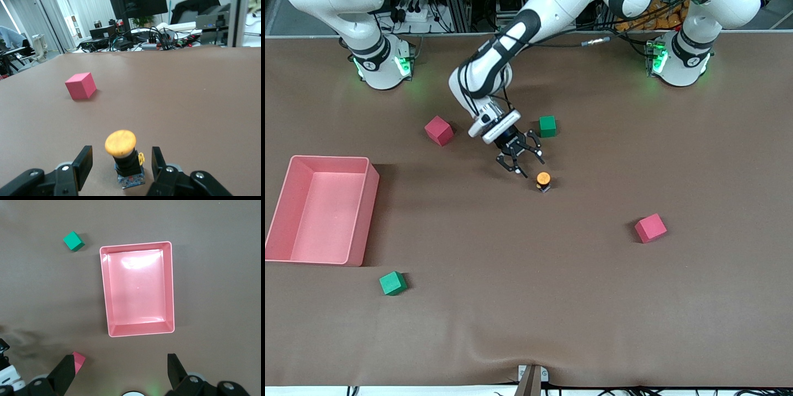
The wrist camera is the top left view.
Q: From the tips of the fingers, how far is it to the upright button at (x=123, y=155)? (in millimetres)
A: About 8 mm
